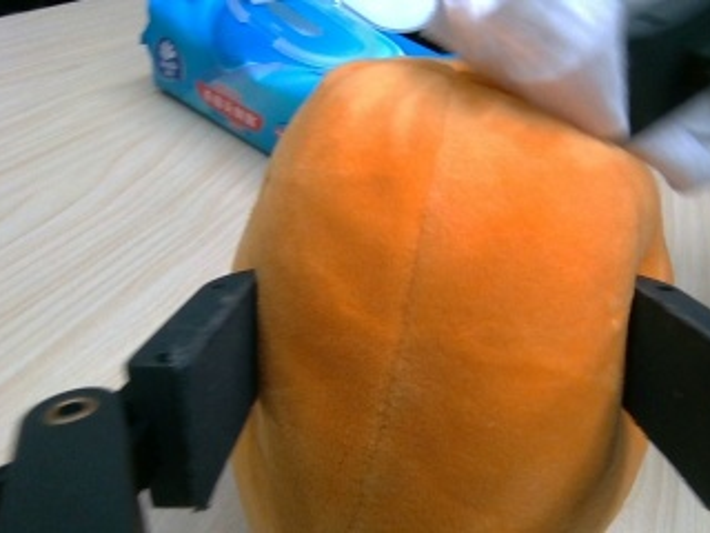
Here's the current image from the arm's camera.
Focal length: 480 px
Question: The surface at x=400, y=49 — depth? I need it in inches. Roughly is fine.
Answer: 12 inches

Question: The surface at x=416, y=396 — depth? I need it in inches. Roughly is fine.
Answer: 3 inches

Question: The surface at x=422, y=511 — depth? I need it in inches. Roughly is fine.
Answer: 3 inches

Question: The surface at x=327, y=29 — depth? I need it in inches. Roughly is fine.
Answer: 12 inches

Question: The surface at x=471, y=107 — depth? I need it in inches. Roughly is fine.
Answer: 3 inches

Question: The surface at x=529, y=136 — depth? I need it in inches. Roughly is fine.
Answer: 3 inches

